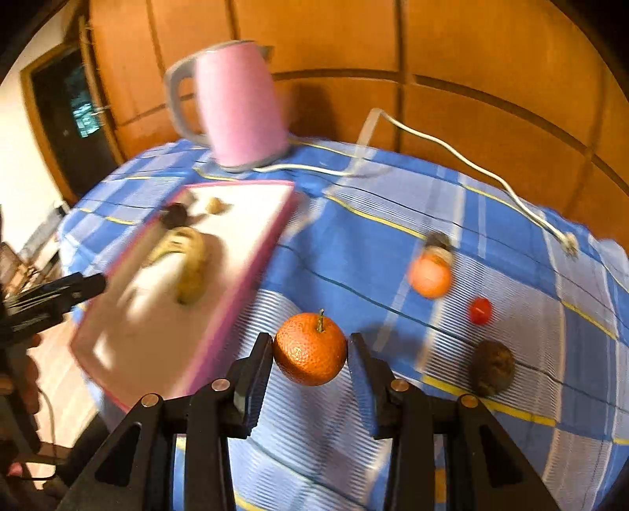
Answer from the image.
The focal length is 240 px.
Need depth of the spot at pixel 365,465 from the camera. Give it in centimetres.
12.2 cm.
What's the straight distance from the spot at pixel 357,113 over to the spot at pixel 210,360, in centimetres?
47.7 cm.
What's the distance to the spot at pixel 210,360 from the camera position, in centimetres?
15.9 cm.
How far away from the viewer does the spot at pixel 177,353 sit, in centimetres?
18.4 cm.
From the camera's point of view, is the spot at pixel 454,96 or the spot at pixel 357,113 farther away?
The spot at pixel 357,113.
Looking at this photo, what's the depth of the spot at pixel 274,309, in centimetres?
18.4 cm.
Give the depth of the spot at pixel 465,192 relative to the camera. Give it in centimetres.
30.5 cm.
